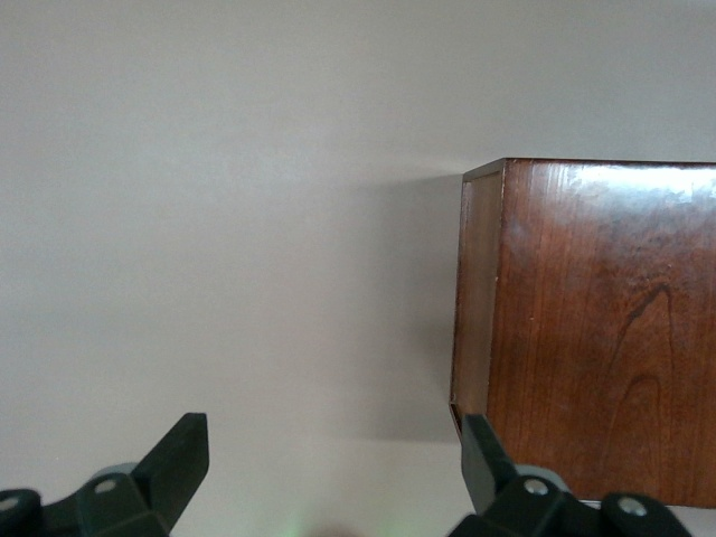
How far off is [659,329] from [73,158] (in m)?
0.78

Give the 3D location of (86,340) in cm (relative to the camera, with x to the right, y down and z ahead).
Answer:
(-42.9, 10.5, 67.1)

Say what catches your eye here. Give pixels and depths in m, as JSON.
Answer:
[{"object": "box", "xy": [593, 337], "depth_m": 0.418}]

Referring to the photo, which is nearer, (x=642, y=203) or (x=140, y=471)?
(x=140, y=471)

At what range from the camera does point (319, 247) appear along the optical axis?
63.3cm

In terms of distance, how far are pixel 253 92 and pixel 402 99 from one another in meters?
0.21

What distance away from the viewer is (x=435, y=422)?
26.06 inches

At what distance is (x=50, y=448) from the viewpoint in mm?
700

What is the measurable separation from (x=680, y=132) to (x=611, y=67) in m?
0.13

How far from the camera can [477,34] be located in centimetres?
58.0

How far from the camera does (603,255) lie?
40.7 centimetres

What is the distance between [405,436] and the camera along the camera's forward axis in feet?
2.19

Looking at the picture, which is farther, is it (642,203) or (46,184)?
(46,184)

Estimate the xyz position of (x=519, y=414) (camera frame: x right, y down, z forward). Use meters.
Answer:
(0.159, 0.142, 0.434)

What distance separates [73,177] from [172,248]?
17.9 centimetres

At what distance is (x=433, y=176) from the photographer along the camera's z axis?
1.999 feet

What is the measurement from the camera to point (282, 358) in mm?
660

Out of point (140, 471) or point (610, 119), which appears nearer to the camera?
point (140, 471)
